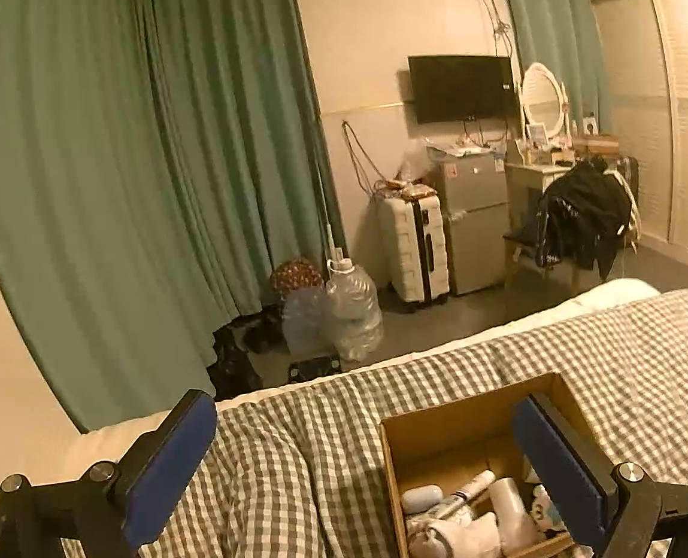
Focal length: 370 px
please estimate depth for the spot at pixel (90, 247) around 3.2 ft
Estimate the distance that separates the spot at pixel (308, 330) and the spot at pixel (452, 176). around 3.7 ft
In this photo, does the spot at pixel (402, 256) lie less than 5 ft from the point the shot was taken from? no
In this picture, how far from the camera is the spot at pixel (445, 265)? around 6.6 ft
